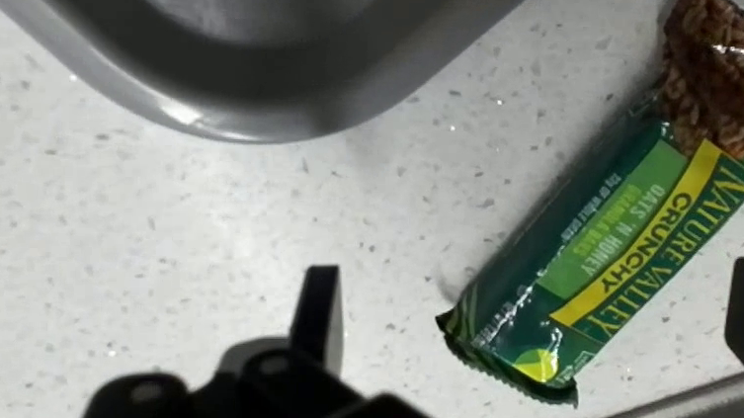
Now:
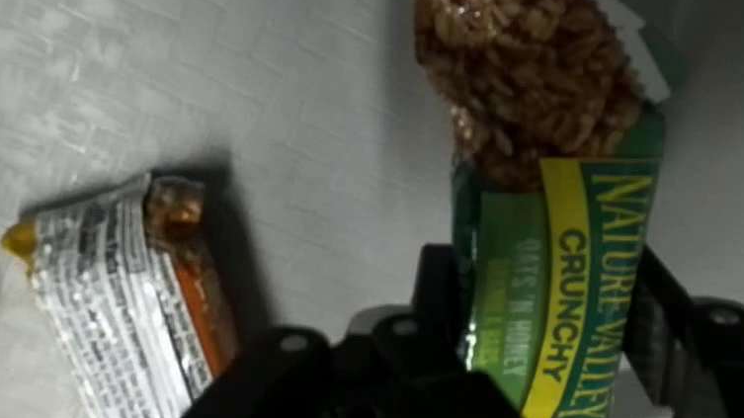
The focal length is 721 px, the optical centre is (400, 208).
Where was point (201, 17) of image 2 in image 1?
out of view
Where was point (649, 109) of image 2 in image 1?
moved
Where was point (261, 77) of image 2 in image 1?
out of view
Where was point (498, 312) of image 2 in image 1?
moved
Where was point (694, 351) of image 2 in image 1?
on the gripper
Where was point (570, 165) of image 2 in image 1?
moved
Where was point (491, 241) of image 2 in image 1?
moved
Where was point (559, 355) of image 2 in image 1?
moved
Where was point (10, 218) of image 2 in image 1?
out of view
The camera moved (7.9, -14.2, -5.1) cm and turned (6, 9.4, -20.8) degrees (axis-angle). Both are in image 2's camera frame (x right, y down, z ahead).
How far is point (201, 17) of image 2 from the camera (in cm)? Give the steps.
In image 1: out of view, so can't triangulate
Estimated depth ≈ 16.7 cm
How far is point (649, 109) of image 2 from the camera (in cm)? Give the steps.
In image 1: it moved, so can't triangulate
Estimated depth ≈ 13.5 cm
